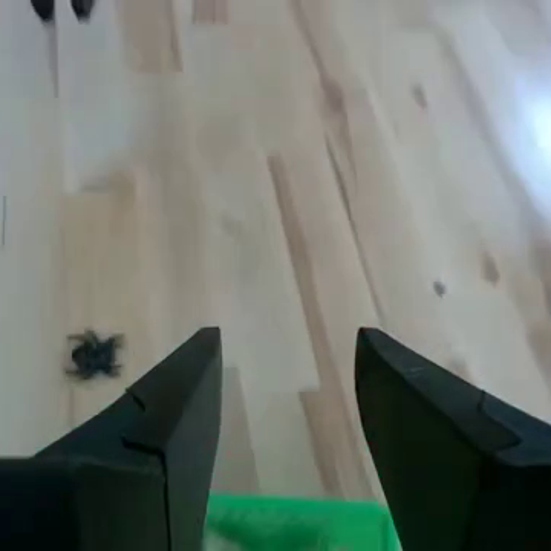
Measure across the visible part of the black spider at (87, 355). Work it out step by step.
Real size ~ 2.3 cm
Opposite edges: (71, 355), (115, 355)
Size in pixels = 115 - 71 = 44 px
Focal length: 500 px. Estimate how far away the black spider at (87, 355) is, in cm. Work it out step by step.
Depth = focal length * real size / size in pixels = 500 * 2.3 / 44 = 26.1 cm
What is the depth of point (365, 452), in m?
0.261
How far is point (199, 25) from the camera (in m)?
0.379
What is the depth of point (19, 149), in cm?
31.7
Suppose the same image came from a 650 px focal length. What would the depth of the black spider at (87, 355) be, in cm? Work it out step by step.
Depth = focal length * real size / size in pixels = 650 * 2.3 / 44 = 34.0 cm
